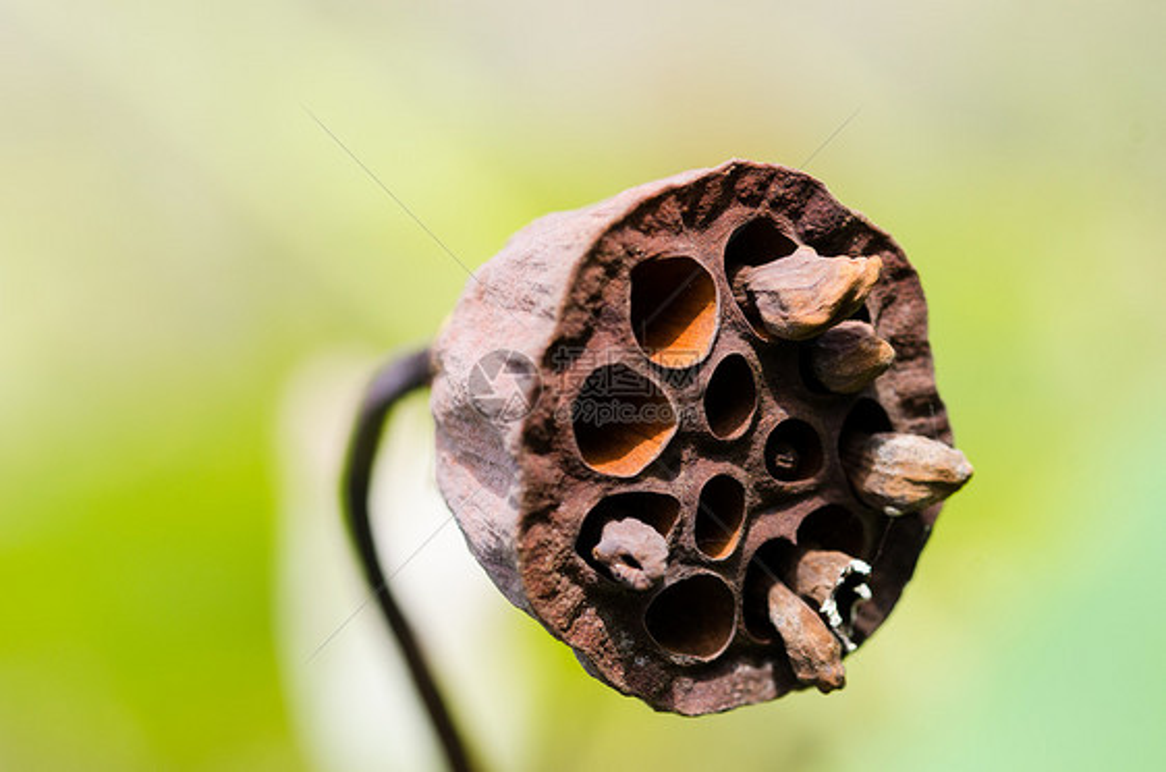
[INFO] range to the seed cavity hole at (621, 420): 0.169 m
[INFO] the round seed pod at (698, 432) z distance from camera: 0.166 m
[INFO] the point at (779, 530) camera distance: 0.179 m
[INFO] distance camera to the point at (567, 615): 0.161 m
